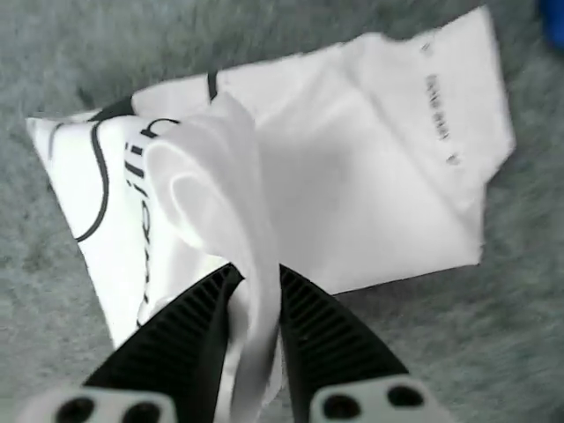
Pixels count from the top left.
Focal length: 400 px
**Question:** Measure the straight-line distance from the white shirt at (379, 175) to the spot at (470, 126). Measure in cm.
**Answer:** 4.7 centimeters.

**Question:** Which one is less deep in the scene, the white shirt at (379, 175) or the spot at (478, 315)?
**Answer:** The white shirt at (379, 175).

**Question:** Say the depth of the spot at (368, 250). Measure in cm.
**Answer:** 18.9 centimeters.

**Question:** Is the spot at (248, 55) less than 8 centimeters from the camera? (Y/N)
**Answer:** N.

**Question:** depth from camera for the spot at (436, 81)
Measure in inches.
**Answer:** 7.2 inches.

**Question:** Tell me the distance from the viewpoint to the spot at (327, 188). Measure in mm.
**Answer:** 187 millimeters.

